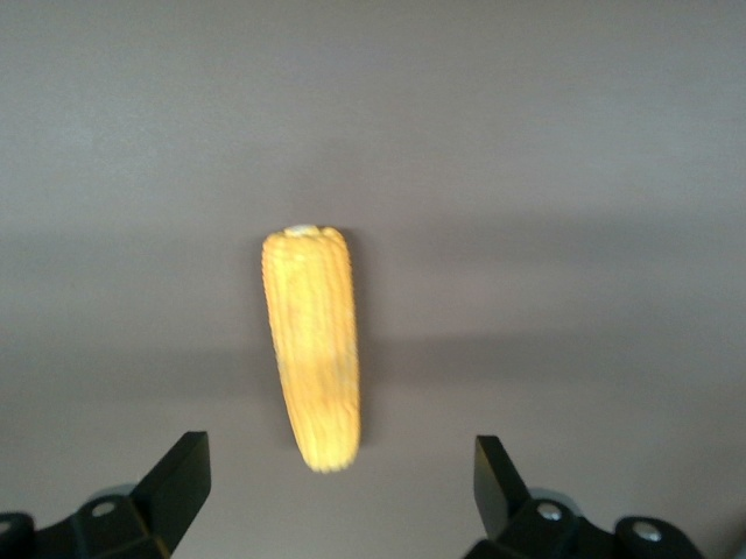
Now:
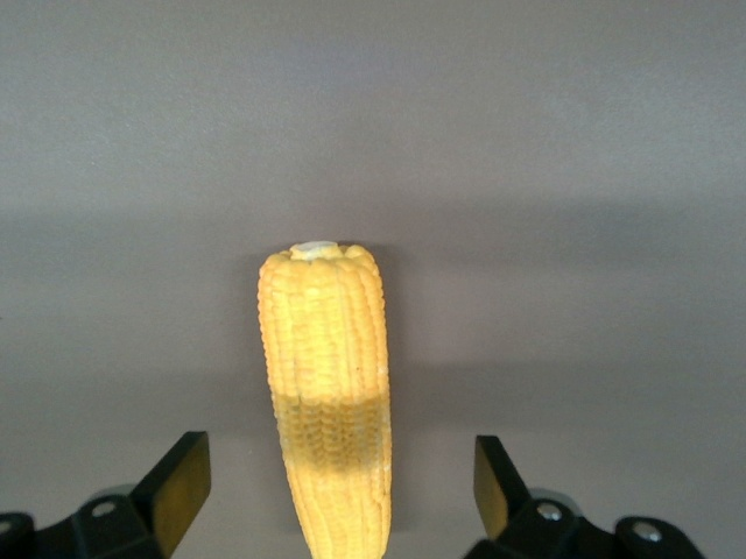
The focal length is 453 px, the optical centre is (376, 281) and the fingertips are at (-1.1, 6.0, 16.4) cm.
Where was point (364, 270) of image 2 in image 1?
[334, 243]
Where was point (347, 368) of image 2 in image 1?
[324, 309]
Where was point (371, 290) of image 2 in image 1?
[339, 257]
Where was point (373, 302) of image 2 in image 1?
[341, 266]
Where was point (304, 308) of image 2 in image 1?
[294, 268]
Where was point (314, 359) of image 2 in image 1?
[301, 303]
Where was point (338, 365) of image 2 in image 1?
[317, 307]
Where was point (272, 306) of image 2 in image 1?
[272, 268]
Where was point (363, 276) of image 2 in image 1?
[333, 247]
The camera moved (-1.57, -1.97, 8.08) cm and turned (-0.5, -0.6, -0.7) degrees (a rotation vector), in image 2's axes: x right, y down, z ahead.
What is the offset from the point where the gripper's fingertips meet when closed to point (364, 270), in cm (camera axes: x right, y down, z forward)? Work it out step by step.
Same point in image 1: (334, 243)
Lens distortion: small
Without the rotation = (334, 243) rotated by (0.5, 0.6, 0.7) degrees = (339, 239)
Parallax in y = 239 − 270 = -31 px
Pixels from centre = 239 − 281 = -42 px
Depth = (focal length × move down − pixels from centre × move ahead) / parallax = (453 × (-1.97) − (-42) × 8.08) / (-31) = (-892.41 − (-339.36)) / (-31) = -553.05 / (-31) = 17.8 cm
Right of the camera = (x − centre x) × depth / focal length = (364 − 376) × 17.8 / 453 = -0.5 cm
Down from the camera = (y − centre y) × depth / focal length = (270 − 281) × 17.8 / 453 = -0.4 cm
From the fingertips = (right, down, depth) − fingertips = (-0.5, -0.4, 17.8) − (-1.1, 6.0, 16.4) = (0.6, -6.4, 1.4) cm
Between the fingers? no
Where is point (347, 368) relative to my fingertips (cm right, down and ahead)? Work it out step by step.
Same point in image 1: (324, 309)
Lens distortion: small
Without the rotation = (324, 309) rotated by (0.5, 0.6, 0.7) degrees = (329, 304)
Parallax in y = 304 − 368 = -64 px
Pixels from centre = 304 − 281 = 23 px
Depth = (focal length × move down − pixels from centre × move ahead) / parallax = (453 × (-1.97) − 23 × 8.08) / (-64) = (-892.41 − 185.84) / (-64) = -1078.25 / (-64) = 16.8 cm
Right of the camera = (x − centre x) × depth / focal length = (347 − 376) × 16.8 / 453 = -1.1 cm
Down from the camera = (y − centre y) × depth / focal length = (368 − 281) × 16.8 / 453 = 3.2 cm
From the fingertips = (right, down, depth) − fingertips = (-1.1, 3.2, 16.8) − (-1.1, 6.0, 16.4) = (0.0, -2.8, 0.4) cm
Between the fingers? no
